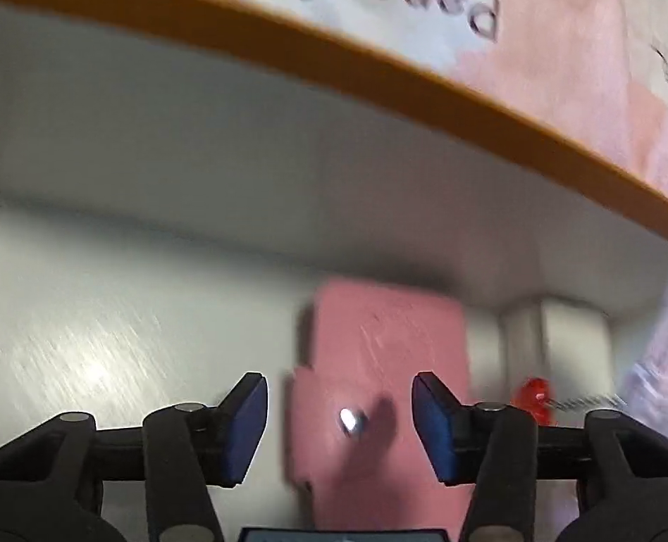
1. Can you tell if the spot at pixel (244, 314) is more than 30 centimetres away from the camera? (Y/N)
N.
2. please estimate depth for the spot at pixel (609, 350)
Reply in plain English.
The spot at pixel (609, 350) sits 22.1 centimetres from the camera.
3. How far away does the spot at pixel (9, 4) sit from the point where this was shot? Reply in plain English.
In this image, the depth of the spot at pixel (9, 4) is roughly 7.9 centimetres.
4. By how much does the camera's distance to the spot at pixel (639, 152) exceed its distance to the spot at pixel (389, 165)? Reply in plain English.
The extra depth of the spot at pixel (639, 152) over the spot at pixel (389, 165) is 11.2 centimetres.
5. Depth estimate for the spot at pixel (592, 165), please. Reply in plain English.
The distance between the lens and the spot at pixel (592, 165) is 12.4 centimetres.
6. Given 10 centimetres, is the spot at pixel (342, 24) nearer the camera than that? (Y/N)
N.
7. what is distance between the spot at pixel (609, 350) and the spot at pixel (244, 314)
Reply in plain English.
The spot at pixel (244, 314) lies at a distance from the spot at pixel (609, 350) of about 16.5 centimetres.
